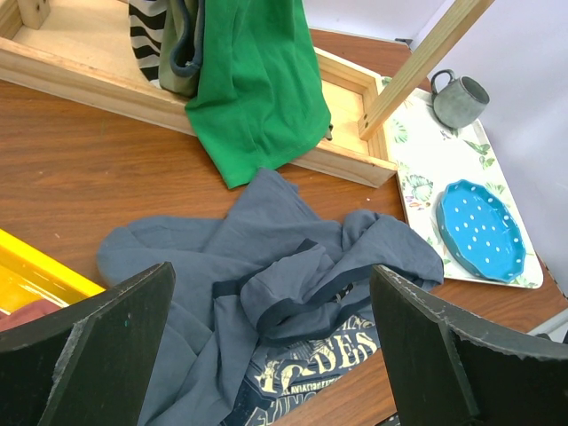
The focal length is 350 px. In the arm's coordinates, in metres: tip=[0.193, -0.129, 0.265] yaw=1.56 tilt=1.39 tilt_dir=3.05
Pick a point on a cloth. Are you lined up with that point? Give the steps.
Cloth: at (272, 270)
Going straight down, the gripper lands at: (193, 348)
Gap right in the image ≈ 0.064 m
Gap up in the image ≈ 0.075 m
Image right, in the arm's axes = (cos(yaw), sin(yaw)) = (cos(1.56), sin(1.56)) = (0.011, 1.000)
Image up, in the arm's axes = (-sin(yaw), cos(yaw)) = (-1.000, 0.011)
Move = gap right × image right + gap up × image up = 0.064 × (0.011, 1.000) + 0.075 × (-1.000, 0.011) = (-0.074, 0.065) m
Target = tip + move = (0.193, -0.129) + (-0.074, 0.065) = (0.119, -0.064) m
Distance to move = √((-0.074)² + 0.065²) = 0.098 m
Lined up (within 0.02 m)? 0.098 ≥ 0.02, so no
